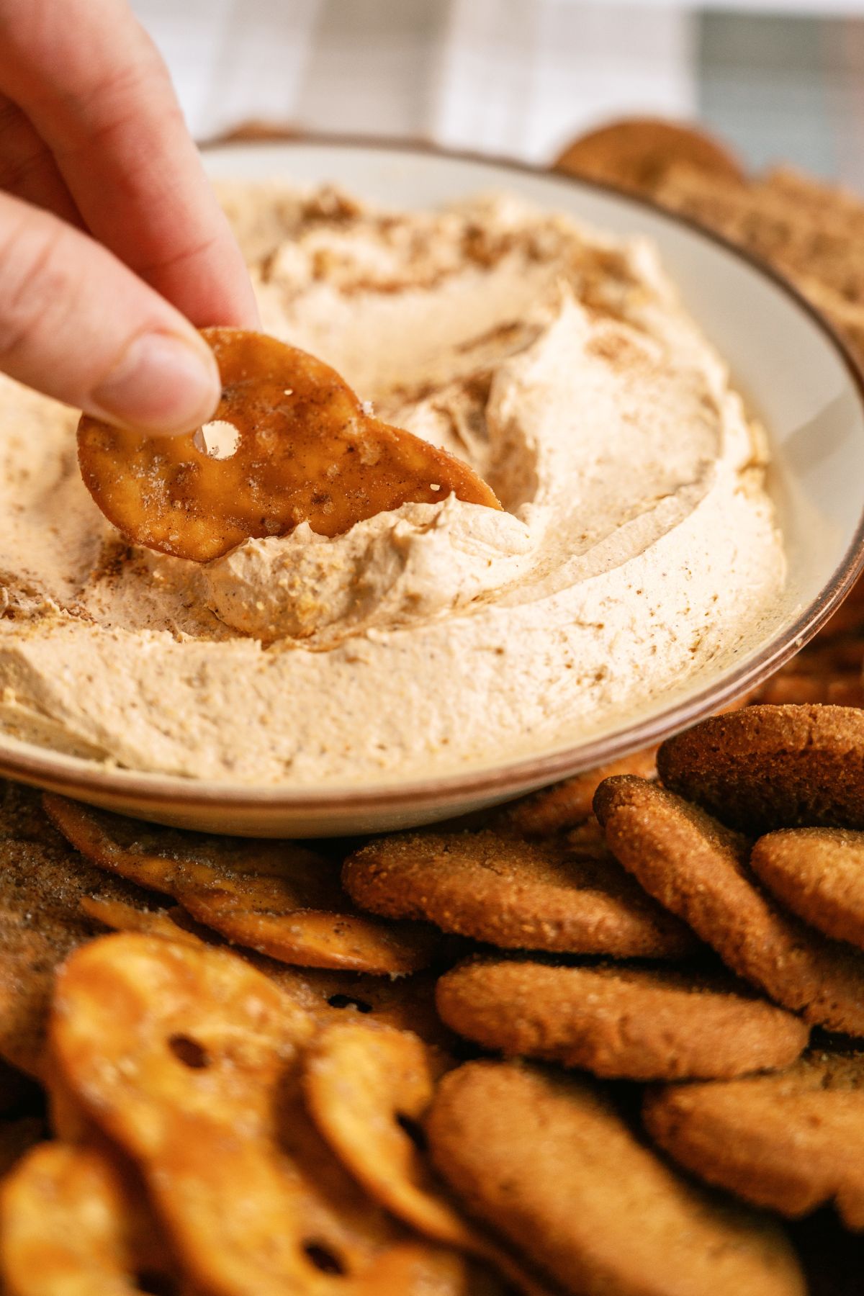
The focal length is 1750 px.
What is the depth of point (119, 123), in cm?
27.2
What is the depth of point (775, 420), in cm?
32.1
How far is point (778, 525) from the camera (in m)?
0.297
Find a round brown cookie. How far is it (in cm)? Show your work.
Location: (618, 1019)
Endpoints: (437, 998), (805, 1042)
Size in pixels = √((805 - 437)² + (1042 - 998)²) = 371 px
Actual size ≈ 4.6 cm
Distance from the camera = focal length · actual size / size in pixels = 1750 · 4.6 / 371 = 21.7 cm
